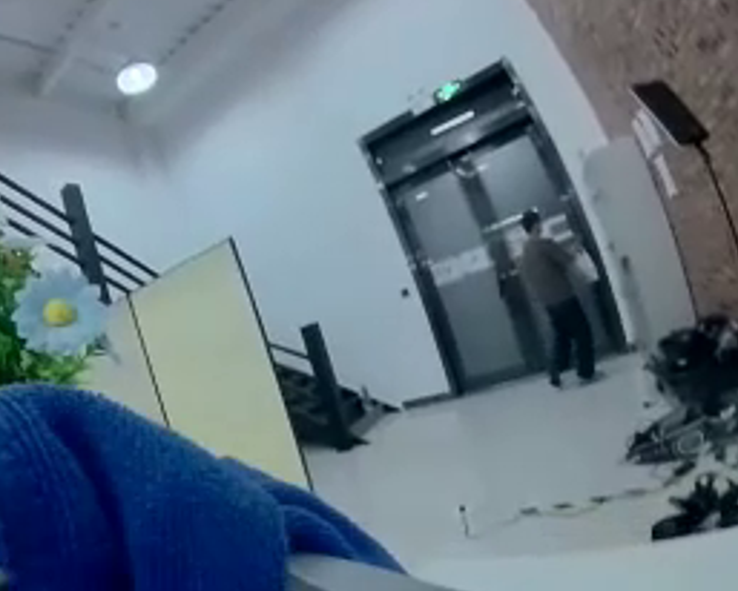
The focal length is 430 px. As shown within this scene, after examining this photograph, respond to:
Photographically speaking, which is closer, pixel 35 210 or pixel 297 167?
pixel 35 210

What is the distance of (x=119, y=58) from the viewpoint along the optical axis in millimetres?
5377

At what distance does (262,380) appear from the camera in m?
2.330

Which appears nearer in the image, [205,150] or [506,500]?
[506,500]

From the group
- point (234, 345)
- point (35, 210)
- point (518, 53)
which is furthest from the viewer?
point (518, 53)

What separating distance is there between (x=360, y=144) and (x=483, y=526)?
14.549 ft

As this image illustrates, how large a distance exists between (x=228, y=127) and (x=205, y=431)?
488.9 centimetres

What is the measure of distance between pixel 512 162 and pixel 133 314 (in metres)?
4.301

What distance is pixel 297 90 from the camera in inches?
221.03

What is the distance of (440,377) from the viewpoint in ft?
17.677

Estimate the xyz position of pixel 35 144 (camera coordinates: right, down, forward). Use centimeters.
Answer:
(-412.9, -217.2, 442.5)

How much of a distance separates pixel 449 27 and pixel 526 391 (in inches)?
158.08

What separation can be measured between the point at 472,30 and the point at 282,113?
8.291 ft

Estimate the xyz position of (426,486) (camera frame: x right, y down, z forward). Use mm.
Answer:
(456, 1284, 3011)

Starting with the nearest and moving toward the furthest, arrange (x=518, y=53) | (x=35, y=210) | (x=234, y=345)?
(x=234, y=345)
(x=35, y=210)
(x=518, y=53)

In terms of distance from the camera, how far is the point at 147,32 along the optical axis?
5272 mm

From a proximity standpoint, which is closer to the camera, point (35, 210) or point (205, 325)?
point (205, 325)

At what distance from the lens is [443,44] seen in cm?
503.6

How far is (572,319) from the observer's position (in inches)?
195.03

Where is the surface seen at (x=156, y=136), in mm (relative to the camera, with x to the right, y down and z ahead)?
(-3248, -2725, 6363)

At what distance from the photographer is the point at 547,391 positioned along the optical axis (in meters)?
4.493

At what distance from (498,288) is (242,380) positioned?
3623 mm

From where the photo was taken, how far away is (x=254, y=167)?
5890 millimetres
